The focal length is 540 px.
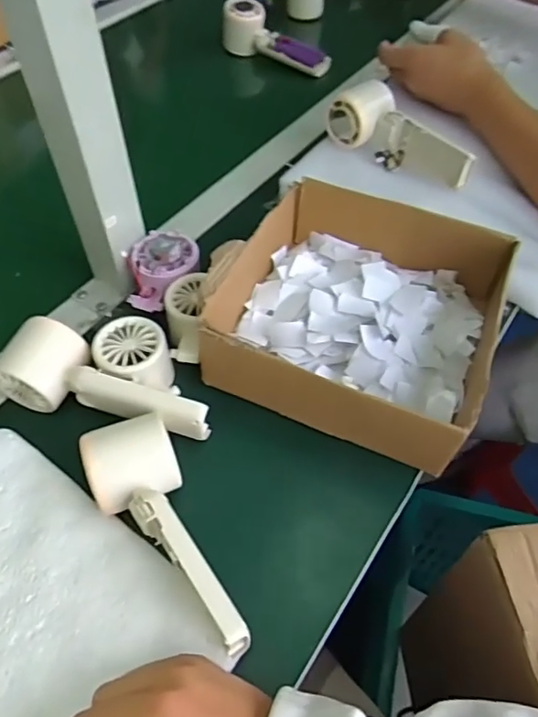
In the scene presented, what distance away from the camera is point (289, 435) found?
42.7 cm

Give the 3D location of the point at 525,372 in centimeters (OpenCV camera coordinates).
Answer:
(34.0, 1.9, 71.8)

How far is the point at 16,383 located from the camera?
39.6cm

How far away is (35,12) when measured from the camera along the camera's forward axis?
313 mm

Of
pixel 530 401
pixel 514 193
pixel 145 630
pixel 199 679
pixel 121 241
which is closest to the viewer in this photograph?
pixel 199 679

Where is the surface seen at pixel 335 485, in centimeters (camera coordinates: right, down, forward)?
(5.1, 9.7, 41.6)

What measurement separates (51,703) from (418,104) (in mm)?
657

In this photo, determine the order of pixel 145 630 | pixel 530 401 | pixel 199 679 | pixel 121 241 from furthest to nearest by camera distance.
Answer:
pixel 530 401
pixel 121 241
pixel 145 630
pixel 199 679

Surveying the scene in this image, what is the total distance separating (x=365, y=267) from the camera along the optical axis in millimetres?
469

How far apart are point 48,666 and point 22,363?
0.659ft

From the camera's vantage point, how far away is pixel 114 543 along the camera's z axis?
35.8cm

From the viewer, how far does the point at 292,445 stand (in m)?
0.426

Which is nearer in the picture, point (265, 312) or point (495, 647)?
point (495, 647)

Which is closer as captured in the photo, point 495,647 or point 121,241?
point 495,647

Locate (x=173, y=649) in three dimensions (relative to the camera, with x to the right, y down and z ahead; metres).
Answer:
(-0.057, 0.172, 0.320)

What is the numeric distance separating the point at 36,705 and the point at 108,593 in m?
0.066

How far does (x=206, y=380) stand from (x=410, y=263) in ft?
0.709

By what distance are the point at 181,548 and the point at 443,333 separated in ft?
0.883

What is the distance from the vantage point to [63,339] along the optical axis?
413 millimetres

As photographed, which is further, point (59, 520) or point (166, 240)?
point (166, 240)

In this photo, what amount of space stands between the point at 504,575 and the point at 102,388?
0.308 metres

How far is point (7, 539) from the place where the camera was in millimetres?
357

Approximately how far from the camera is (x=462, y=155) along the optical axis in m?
0.512
